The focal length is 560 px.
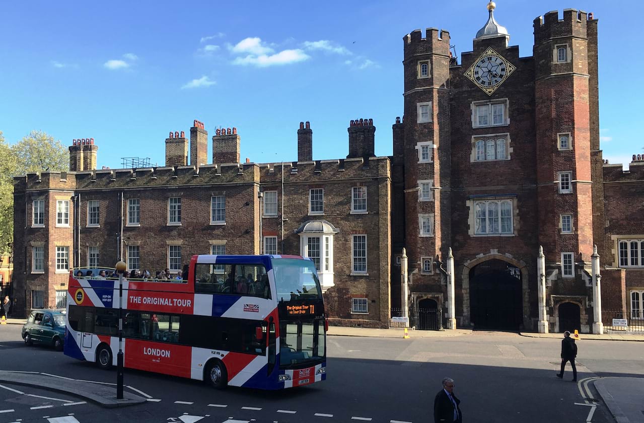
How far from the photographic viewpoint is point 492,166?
34.8m

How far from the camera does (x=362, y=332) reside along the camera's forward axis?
32562mm

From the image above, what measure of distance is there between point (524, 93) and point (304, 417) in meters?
27.5

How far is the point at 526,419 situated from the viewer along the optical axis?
13.4 metres

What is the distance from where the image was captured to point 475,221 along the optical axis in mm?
34844

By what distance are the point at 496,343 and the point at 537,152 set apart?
12.2 meters

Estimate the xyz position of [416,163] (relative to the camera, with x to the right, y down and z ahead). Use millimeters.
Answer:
(5933, -3030, 35125)

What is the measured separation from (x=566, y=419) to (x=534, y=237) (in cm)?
2144

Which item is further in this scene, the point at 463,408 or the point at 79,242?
the point at 79,242

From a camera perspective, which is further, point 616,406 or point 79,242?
point 79,242

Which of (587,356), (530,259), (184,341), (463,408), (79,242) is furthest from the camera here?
(79,242)

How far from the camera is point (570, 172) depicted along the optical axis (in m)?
32.5

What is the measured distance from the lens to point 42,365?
20.9 m

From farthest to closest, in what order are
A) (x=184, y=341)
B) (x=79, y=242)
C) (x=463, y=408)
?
(x=79, y=242) → (x=184, y=341) → (x=463, y=408)

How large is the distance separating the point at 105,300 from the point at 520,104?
26.5 metres

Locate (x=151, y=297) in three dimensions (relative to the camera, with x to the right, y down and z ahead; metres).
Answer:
(-5.69, 2.88, 18.62)

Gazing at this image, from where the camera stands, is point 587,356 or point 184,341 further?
point 587,356

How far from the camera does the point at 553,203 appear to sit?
32562 mm

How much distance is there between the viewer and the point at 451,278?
33625 millimetres

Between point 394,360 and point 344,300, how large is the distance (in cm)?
1298

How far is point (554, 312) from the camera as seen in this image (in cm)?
3212

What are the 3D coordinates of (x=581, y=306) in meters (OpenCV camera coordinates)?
(14.70, 5.38, 31.61)

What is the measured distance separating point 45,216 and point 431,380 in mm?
32238
